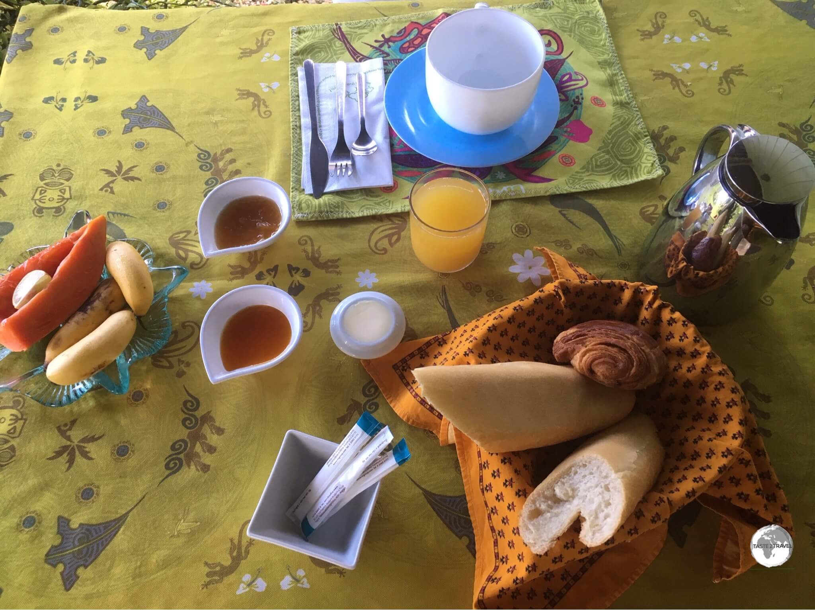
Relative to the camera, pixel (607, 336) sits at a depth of 47.5cm.
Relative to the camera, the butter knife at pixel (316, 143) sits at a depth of 69.0cm.
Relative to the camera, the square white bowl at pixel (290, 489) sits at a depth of 50.2cm.
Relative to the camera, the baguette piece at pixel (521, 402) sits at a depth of 45.0cm.
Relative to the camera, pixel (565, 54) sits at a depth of 74.8cm.
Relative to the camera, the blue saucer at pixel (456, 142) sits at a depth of 67.2cm.
